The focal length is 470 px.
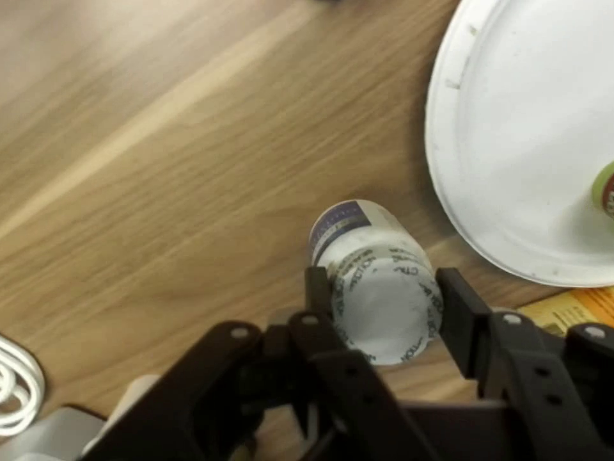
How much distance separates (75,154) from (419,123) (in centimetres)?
19.7

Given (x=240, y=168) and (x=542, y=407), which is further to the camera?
(x=240, y=168)

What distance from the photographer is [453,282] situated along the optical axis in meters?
0.153

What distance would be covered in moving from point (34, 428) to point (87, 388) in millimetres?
48

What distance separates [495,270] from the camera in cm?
30.5

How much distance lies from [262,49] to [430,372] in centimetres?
24.2

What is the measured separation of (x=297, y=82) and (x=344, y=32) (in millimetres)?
35

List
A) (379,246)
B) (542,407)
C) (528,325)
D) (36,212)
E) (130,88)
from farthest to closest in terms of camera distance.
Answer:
1. (36,212)
2. (130,88)
3. (379,246)
4. (528,325)
5. (542,407)

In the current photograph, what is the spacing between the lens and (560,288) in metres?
0.311

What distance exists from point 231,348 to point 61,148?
8.31 inches

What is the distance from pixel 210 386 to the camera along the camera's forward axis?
0.097 m

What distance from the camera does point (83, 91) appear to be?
254mm

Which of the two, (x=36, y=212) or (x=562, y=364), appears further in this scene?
(x=36, y=212)

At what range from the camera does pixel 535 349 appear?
11.1cm

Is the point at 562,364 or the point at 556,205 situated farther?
the point at 556,205

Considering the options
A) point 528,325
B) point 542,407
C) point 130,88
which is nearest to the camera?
point 542,407

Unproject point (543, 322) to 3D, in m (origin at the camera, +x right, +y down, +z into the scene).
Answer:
(0.147, 0.057, 0.295)

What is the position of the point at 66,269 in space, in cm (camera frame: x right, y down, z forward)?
(-15.3, 2.5, 29.5)

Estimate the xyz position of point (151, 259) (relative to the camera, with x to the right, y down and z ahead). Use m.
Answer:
(-0.098, 0.018, 0.294)

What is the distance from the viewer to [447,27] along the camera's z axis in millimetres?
247

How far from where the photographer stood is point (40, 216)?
0.922 feet

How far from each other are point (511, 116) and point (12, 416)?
37.9 centimetres

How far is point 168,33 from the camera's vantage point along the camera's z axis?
0.800ft
